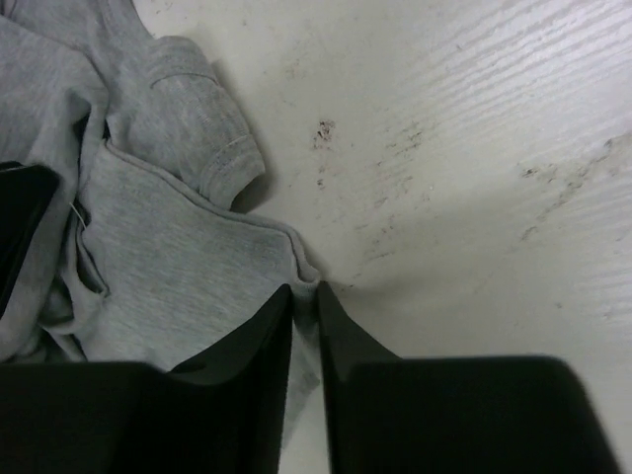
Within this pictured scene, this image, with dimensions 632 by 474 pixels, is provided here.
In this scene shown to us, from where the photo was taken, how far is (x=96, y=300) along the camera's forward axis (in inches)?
7.40

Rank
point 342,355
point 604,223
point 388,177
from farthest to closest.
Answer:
1. point 388,177
2. point 604,223
3. point 342,355

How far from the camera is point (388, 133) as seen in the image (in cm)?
12.8

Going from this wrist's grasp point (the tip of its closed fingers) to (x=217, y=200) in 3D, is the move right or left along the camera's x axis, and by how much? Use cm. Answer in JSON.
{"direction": "left", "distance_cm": 3.3}

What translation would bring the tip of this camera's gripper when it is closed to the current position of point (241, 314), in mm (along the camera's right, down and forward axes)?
(-28, 13, 20)

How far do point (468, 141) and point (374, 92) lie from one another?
0.03 m

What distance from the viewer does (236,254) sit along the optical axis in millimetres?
159

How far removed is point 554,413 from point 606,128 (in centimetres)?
10.1

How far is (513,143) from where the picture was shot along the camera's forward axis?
11.2cm

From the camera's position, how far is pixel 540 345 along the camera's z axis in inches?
4.73

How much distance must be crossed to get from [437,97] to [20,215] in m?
0.17

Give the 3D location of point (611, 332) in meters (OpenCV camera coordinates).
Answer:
(0.085, 0.027, 0.111)

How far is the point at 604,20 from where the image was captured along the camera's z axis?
0.321ft

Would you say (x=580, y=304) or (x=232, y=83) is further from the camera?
(x=232, y=83)

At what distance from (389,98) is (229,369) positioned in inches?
3.82

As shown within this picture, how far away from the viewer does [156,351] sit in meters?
0.19

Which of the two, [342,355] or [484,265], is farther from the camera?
[484,265]

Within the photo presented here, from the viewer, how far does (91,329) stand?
20.2 centimetres

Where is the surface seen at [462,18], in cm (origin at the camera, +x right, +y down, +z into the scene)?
(4.2, -6.5, 11.2)

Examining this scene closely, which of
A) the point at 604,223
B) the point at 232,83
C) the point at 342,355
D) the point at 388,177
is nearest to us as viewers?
the point at 342,355

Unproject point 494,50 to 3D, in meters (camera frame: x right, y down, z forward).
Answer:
(0.050, -0.054, 0.110)

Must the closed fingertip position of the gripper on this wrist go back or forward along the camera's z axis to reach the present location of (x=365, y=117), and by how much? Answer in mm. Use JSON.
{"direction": "back", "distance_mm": 19}

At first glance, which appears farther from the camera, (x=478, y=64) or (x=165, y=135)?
(x=165, y=135)

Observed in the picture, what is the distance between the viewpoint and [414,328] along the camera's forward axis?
13.8cm

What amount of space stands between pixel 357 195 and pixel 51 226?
15.0 centimetres

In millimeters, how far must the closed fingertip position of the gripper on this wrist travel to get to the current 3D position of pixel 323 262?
13

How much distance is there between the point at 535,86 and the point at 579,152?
0.86 inches
